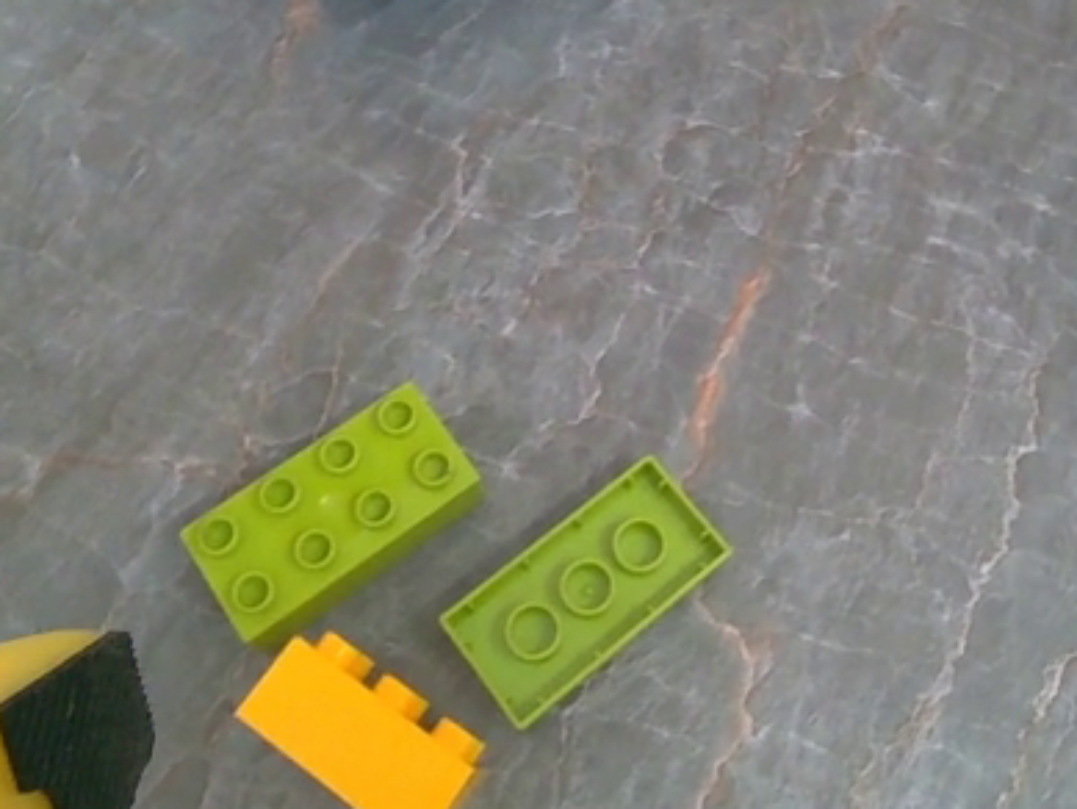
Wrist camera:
If you rotated this photo by 180 degrees, would the small orange plastic brick at [361, 738] be the lower of the two, compared with the eight-stud olive-green plastic brick at [333, 508]?
1) yes
2) no
=> 2)
To stop the three-stud olive-green plastic brick at [585, 585] from being pushed sideways into the small orange plastic brick at [361, 738], which side of the three-stud olive-green plastic brick at [585, 585] should a stopper go on, right or left, as the camera sees it?
1) right
2) left
=> 2)
If the three-stud olive-green plastic brick at [585, 585] were shoved straight away from the small orange plastic brick at [361, 738], which way would it slide in the camera's view, left or right?
1) right
2) left
=> 1)
Were the photo printed and hung upside down on a wall, which of the small orange plastic brick at [361, 738] or the three-stud olive-green plastic brick at [585, 585] would be seen nearer the floor?
1) the three-stud olive-green plastic brick
2) the small orange plastic brick
=> 1)
